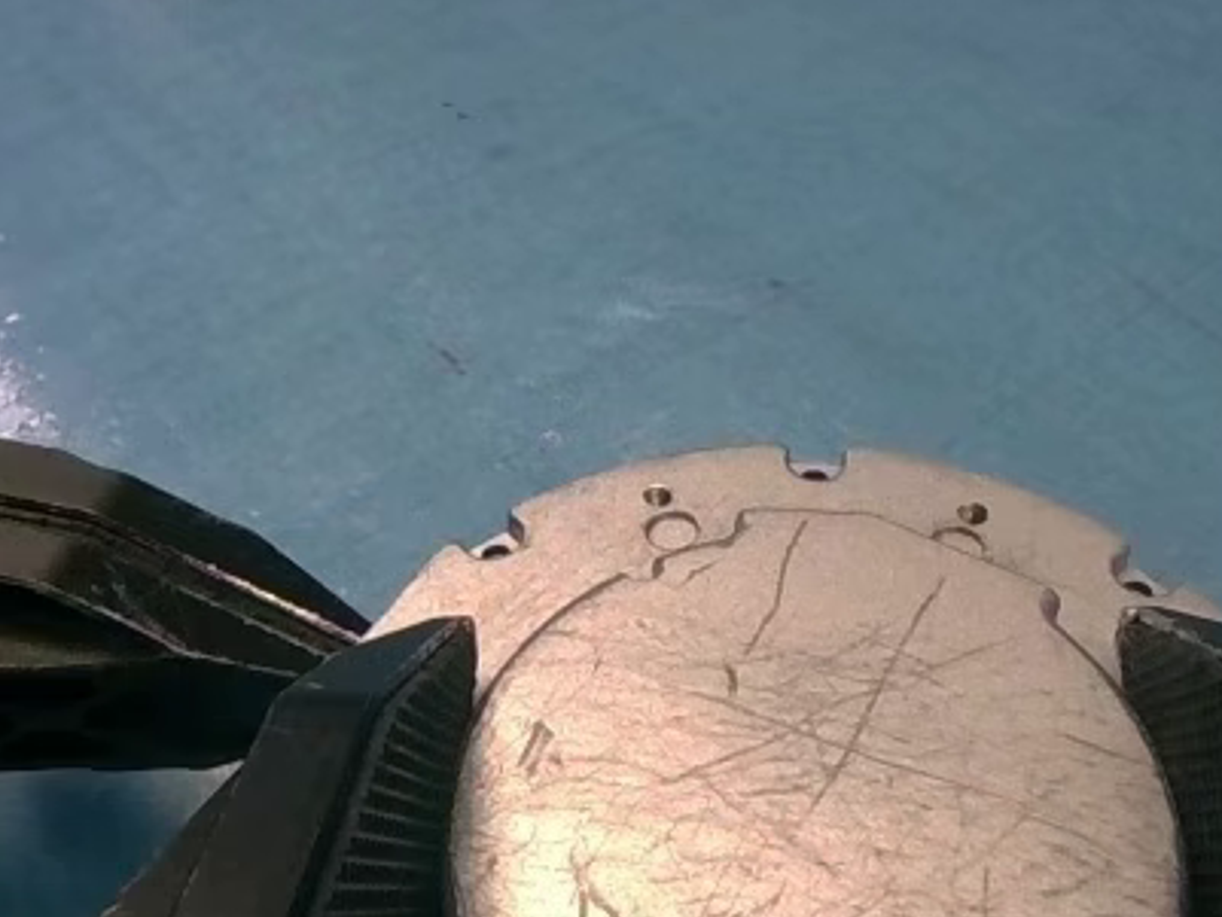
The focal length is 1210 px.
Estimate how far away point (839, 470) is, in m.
0.12
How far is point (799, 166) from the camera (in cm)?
23.4
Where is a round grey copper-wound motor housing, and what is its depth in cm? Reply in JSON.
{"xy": [821, 872], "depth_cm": 8.6}
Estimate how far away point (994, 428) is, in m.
0.19
